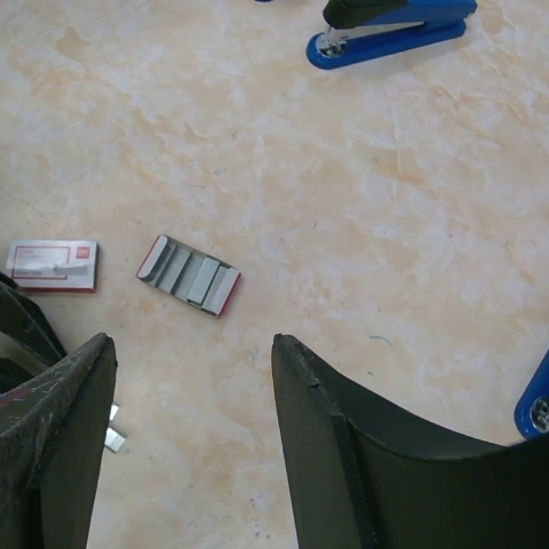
[request] the red label how wide
I need it in centimeters. No need to be exact.
[reply] 4 cm
[request] how long is the red label actually, not in the image
I need it in centimeters. No need to be exact.
[reply] 7 cm
[request] Estimate depth: the red label. I need it in centimeters. No need to be exact.
[reply] 38 cm
[request] Give me the range from the camera to the open staple box. I need it in centimeters. No need to be exact.
[reply] 38 cm
